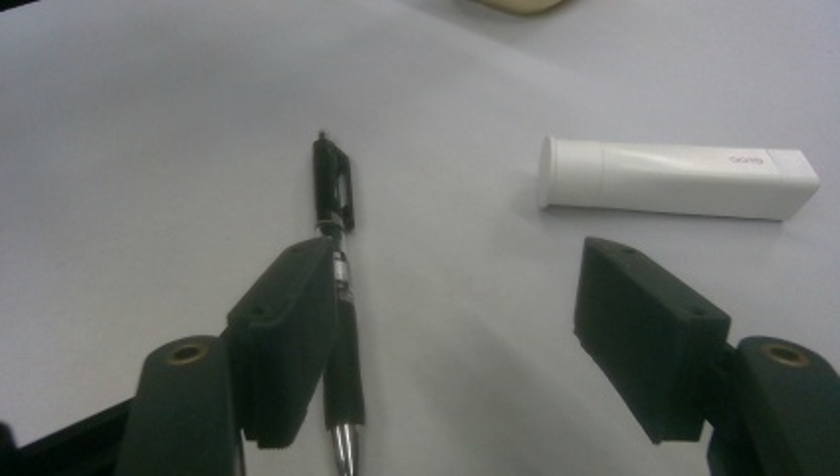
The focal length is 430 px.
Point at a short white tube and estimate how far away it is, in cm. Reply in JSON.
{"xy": [674, 179], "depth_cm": 14.9}
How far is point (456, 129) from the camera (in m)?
0.205
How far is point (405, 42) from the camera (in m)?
0.262
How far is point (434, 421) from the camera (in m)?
0.122
